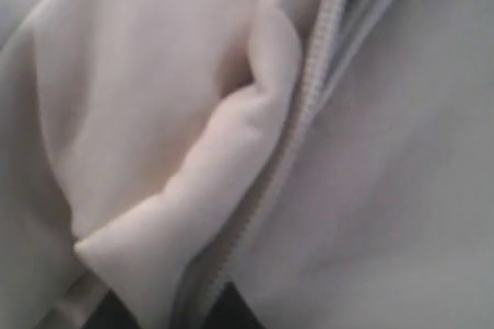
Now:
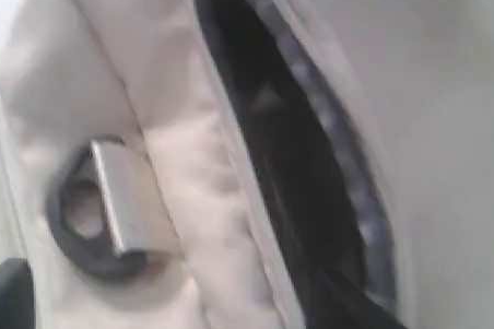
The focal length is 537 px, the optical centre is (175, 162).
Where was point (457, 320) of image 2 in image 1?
out of view
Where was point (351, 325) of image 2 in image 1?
on the gripper
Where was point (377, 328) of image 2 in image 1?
on the gripper
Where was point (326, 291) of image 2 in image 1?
on the gripper
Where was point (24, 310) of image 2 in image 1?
on the gripper
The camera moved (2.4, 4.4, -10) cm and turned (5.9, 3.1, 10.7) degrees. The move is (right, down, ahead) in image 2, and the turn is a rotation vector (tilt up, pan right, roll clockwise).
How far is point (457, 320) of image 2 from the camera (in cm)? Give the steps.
Match in image 1: out of view, so can't triangulate
Depth ≈ 23.6 cm
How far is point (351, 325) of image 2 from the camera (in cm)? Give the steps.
Match in image 1: it moves with the camera, so can't triangulate
Depth ≈ 9.3 cm
